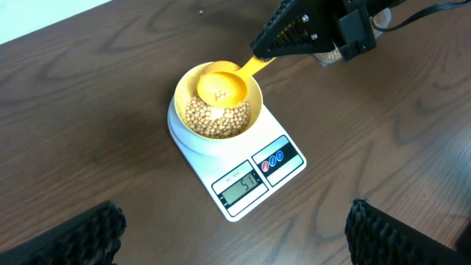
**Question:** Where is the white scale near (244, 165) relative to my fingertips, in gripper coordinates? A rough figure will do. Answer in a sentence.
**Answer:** The fingertips will meet the white scale near (244, 165) after a gripper-frame move of 1 centimetre to the right, 13 centimetres down and 23 centimetres forward.

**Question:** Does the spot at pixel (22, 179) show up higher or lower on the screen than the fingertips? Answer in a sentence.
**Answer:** The spot at pixel (22, 179) is higher in the photo.

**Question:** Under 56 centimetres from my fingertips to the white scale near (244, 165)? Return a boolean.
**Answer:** true

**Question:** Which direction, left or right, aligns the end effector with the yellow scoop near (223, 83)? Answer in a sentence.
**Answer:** To bring the tool in line with the yellow scoop near (223, 83), nudge it left.

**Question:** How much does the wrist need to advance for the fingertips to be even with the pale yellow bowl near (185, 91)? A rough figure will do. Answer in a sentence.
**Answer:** The approach depth from the fingertips to the pale yellow bowl near (185, 91) is about 26 centimetres.

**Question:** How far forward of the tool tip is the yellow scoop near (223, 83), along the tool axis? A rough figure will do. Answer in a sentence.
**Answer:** Along where the gripper points, the separation between its tips and the yellow scoop near (223, 83) is 23 centimetres.

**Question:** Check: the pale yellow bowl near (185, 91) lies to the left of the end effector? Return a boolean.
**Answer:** true

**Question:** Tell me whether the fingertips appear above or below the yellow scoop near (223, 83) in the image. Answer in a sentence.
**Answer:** The fingertips appear below the yellow scoop near (223, 83) in the image.

